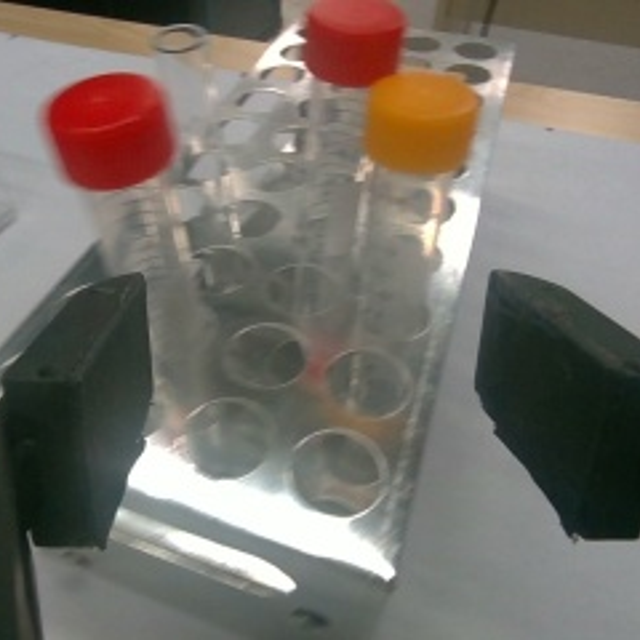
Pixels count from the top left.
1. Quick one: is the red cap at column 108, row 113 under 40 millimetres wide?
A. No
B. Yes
B
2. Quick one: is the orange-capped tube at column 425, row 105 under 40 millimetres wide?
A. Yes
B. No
A
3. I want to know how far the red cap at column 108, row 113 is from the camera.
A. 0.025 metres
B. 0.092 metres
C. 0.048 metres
B
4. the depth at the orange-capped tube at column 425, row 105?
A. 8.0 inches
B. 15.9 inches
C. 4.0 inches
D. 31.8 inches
C
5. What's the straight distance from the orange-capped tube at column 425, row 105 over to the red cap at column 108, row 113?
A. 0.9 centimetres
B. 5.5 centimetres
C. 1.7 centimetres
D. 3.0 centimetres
B
